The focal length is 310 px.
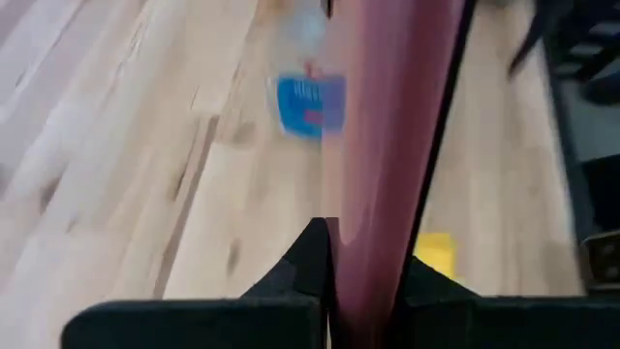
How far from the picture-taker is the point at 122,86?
13.69 inches

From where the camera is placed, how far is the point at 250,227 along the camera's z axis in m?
0.293

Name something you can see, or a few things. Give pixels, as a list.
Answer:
- flat dark phone (393, 145)

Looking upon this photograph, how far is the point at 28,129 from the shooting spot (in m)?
0.321

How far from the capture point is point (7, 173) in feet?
0.989

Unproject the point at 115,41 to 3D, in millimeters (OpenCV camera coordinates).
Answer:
(-237, -164, 373)

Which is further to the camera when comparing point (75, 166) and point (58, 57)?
point (58, 57)

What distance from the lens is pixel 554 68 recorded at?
39.2cm

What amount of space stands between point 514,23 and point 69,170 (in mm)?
563

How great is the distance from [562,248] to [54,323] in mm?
455

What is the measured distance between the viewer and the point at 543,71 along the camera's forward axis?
0.388 metres

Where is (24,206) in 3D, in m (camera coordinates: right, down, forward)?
(-0.268, 0.027, 0.289)

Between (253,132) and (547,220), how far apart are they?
311mm

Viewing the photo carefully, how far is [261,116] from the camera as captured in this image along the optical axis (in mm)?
340

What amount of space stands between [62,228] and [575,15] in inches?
29.74

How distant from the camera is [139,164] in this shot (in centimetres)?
31.1

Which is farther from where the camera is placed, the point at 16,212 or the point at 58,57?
the point at 58,57

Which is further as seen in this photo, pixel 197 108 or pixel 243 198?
pixel 197 108
